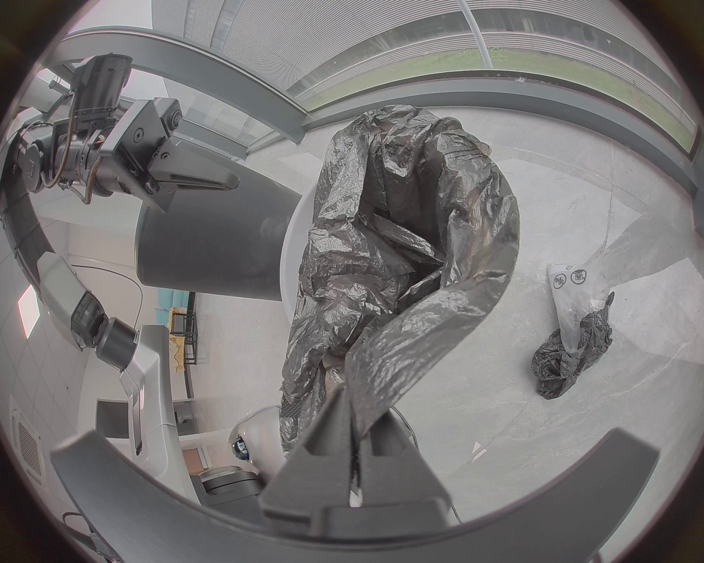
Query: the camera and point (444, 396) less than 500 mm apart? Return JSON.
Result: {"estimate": true}
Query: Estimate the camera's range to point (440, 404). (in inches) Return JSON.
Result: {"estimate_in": 11.7}
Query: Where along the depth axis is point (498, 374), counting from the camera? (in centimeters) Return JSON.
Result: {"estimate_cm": 24.9}
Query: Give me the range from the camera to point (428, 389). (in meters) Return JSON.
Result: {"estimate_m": 0.320}
